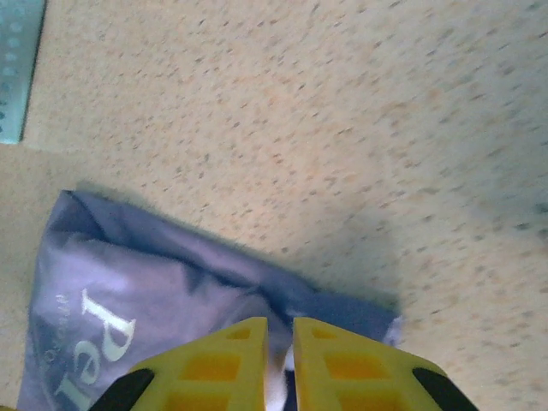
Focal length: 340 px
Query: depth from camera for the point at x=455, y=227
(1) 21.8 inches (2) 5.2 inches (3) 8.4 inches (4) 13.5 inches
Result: (2)
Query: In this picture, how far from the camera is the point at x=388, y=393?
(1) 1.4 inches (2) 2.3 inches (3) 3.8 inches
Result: (2)
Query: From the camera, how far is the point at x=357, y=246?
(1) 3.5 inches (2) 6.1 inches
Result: (2)
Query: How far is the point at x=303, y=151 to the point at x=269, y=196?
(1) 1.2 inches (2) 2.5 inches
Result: (1)
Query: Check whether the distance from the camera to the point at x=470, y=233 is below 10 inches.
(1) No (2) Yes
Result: (2)
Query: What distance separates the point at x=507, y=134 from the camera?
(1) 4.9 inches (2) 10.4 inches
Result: (1)
